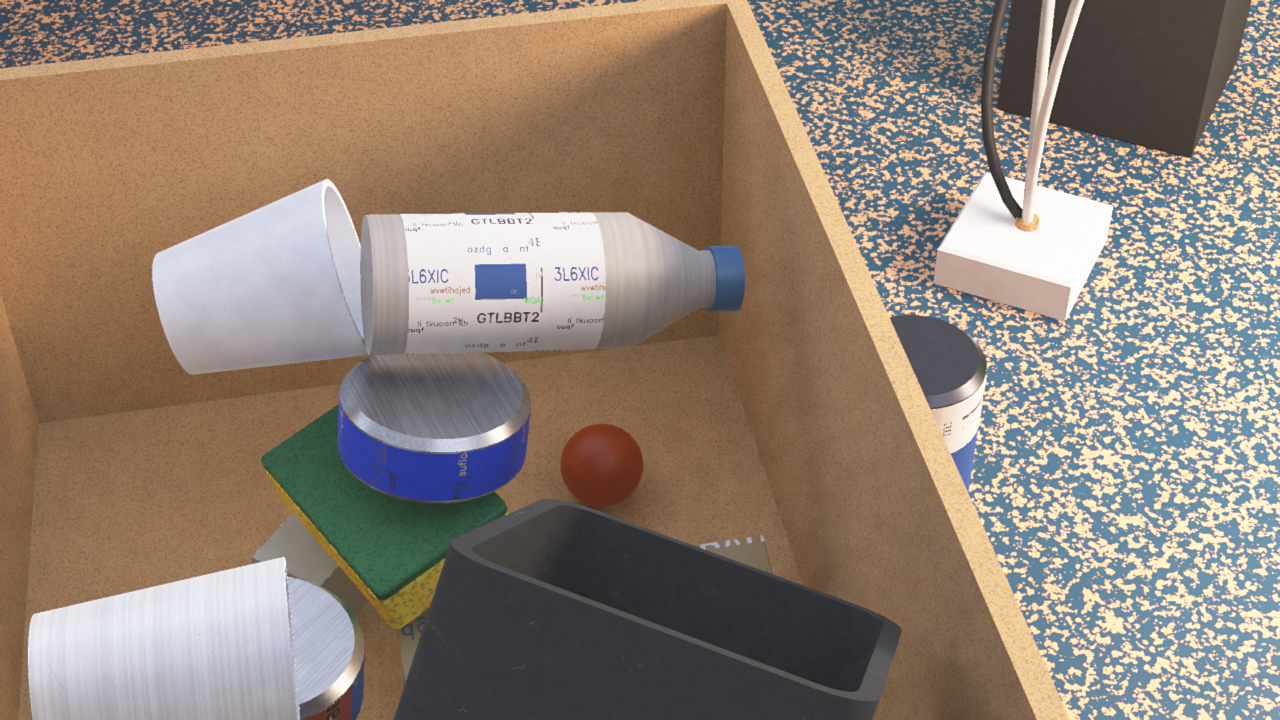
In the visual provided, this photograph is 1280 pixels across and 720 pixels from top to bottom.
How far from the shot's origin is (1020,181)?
115.9 cm

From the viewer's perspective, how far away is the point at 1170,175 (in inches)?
47.72

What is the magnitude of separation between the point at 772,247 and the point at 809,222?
3.26 inches

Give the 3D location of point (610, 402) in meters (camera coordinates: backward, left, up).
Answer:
(-1.052, 0.016, -0.023)

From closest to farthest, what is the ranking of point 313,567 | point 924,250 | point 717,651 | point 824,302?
point 717,651 → point 824,302 → point 313,567 → point 924,250

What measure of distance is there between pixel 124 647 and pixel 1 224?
0.343 meters

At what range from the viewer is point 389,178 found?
981 mm

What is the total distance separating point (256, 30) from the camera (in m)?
1.350

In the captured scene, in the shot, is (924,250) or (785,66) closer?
(924,250)

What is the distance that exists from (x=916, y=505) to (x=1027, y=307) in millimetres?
411

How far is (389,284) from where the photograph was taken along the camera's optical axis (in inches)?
31.89

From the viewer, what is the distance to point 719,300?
34.01 inches

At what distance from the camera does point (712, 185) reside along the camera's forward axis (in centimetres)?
102.3

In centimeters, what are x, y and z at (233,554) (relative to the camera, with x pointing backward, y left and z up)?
(-96.8, 20.6, -9.8)

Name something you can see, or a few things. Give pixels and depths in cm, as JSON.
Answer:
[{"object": "cup", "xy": [265, 287], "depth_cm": 83.4}, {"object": "can", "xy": [433, 425], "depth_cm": 82.5}]

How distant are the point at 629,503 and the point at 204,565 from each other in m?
0.218

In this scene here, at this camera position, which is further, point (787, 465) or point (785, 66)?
point (785, 66)

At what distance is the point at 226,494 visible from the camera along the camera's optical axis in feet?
3.282
